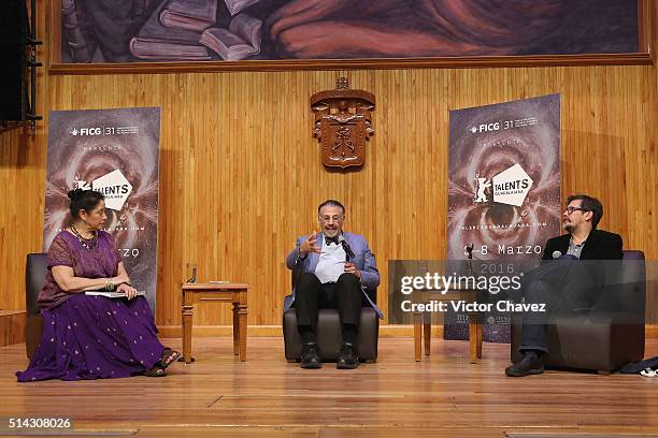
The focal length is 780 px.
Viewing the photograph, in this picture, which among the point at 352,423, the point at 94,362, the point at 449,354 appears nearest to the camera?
the point at 352,423

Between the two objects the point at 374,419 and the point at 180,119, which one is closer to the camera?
the point at 374,419

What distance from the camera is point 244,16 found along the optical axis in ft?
21.6

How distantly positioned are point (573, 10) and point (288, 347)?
3729 mm

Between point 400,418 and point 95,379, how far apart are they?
74.2 inches

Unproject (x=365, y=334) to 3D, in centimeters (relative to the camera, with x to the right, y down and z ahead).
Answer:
(22, 70, 471)

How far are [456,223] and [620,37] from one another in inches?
81.2

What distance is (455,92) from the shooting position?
6508mm

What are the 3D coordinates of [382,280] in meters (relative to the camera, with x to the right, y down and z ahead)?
(0.45, 0.52, 6.50)

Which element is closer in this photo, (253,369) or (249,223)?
(253,369)

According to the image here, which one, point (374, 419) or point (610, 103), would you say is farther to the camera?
point (610, 103)

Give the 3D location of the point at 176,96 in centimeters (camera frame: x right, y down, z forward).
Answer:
(-130, -105, 665)

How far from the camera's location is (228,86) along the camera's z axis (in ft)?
21.7

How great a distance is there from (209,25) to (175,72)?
49 centimetres

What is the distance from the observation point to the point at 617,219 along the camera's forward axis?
630 centimetres

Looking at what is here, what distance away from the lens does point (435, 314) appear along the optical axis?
5.86 meters

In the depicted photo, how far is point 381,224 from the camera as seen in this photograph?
21.4 ft

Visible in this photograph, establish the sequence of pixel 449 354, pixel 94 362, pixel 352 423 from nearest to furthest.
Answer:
1. pixel 352 423
2. pixel 94 362
3. pixel 449 354

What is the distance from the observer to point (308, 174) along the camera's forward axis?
6.57m

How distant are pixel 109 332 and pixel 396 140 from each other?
3.19m

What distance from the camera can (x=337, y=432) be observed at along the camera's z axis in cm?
266

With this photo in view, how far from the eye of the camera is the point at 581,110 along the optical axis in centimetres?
638

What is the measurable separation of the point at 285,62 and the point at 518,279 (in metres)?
2.66
